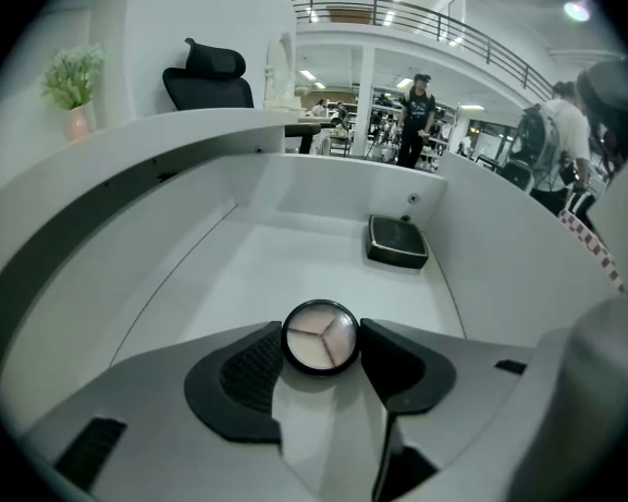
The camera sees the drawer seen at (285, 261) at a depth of 6.4 inches.
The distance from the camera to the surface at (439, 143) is 111.9 inches.
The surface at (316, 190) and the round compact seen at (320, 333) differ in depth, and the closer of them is the round compact seen at (320, 333).
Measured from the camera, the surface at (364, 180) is 7.1 inches away.
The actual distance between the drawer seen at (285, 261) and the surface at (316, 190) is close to 3.9 inches.
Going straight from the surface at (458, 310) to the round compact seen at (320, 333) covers 5.1 inches.
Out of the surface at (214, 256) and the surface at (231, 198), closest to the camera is the surface at (214, 256).
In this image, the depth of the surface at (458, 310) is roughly 4.5 inches.
